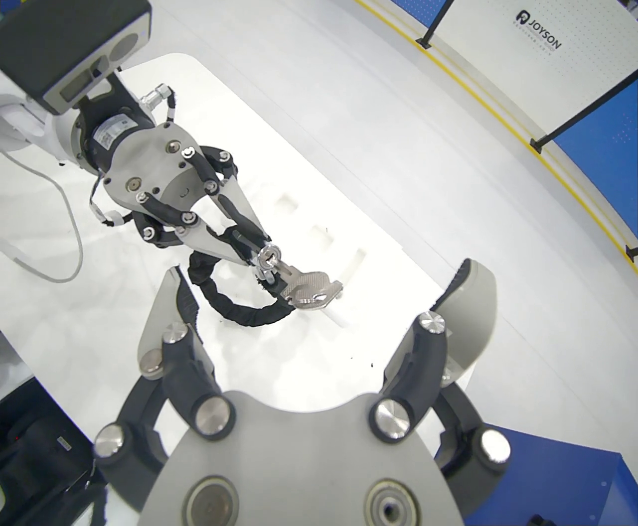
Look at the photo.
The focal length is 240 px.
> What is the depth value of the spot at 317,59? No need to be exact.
~163 cm.
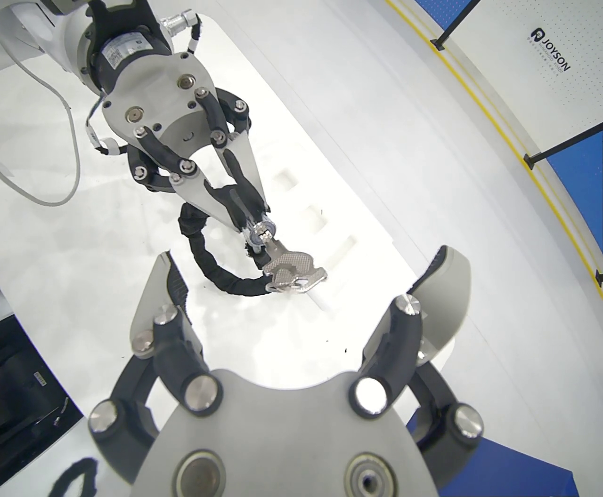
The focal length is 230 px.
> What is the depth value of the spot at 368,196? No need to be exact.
~131 cm.
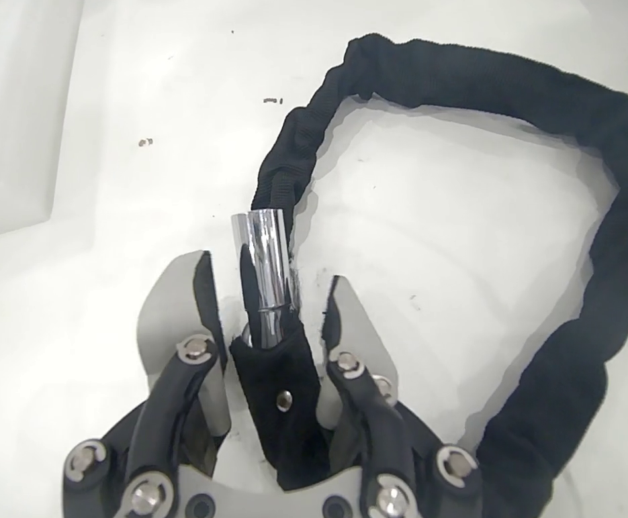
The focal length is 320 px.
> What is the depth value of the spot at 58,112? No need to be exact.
~20 cm.
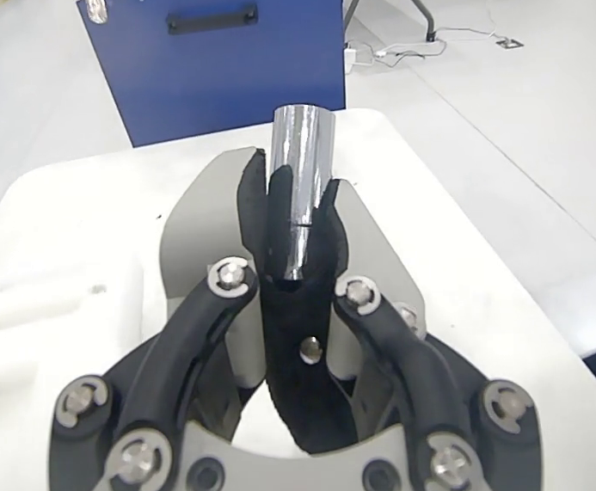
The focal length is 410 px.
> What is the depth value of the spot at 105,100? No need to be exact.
~222 cm.
